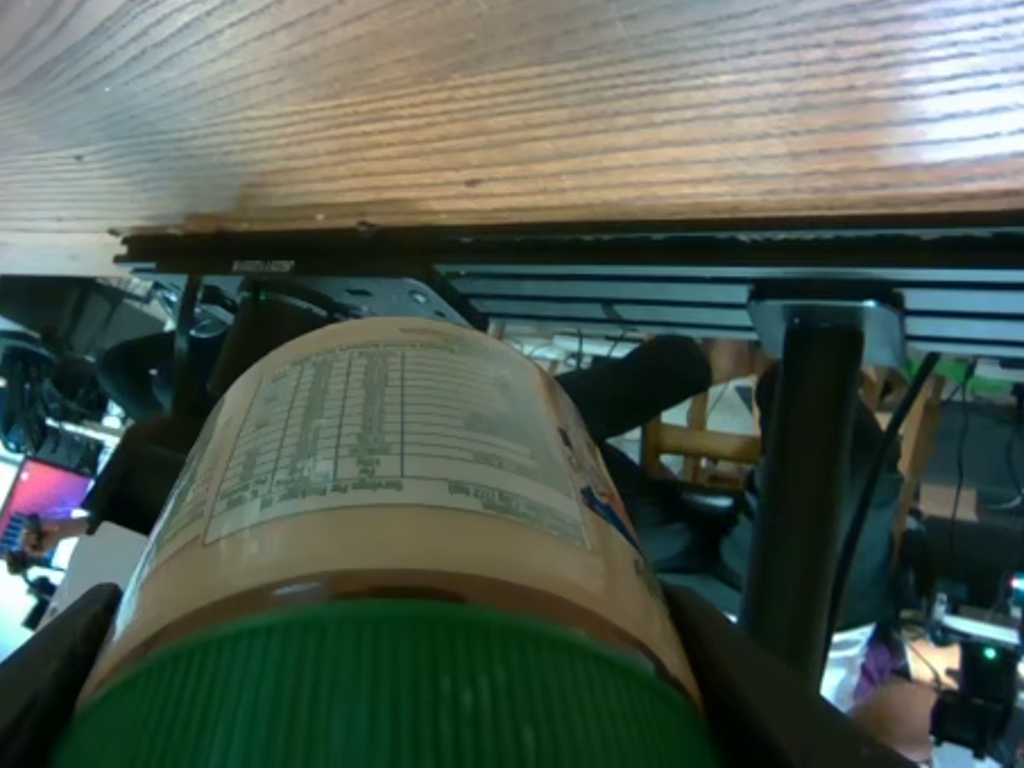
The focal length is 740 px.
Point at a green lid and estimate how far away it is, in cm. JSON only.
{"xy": [404, 685], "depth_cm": 5.6}
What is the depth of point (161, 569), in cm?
7.5
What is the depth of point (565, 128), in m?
0.235
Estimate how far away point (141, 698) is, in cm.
6.0
